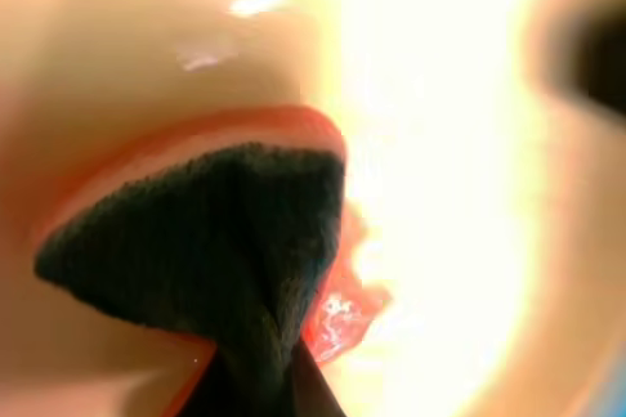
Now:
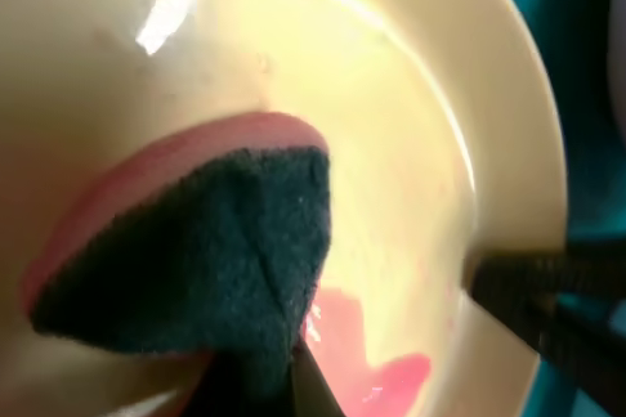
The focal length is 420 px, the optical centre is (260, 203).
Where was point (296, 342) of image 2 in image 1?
on the gripper
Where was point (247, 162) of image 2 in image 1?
moved
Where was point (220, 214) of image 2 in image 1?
moved
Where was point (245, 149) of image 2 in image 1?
moved
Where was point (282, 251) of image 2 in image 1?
moved
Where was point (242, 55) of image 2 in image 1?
out of view
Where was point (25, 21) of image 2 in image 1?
out of view
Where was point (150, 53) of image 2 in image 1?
out of view
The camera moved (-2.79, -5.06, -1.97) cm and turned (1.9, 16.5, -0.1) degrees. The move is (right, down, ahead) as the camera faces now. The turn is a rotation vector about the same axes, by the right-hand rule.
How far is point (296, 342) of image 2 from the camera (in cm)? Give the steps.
In image 1: it moves with the camera, so can't triangulate
Depth ≈ 8.6 cm
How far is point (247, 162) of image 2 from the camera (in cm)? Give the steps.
In image 1: it moved, so can't triangulate
Depth ≈ 7.7 cm
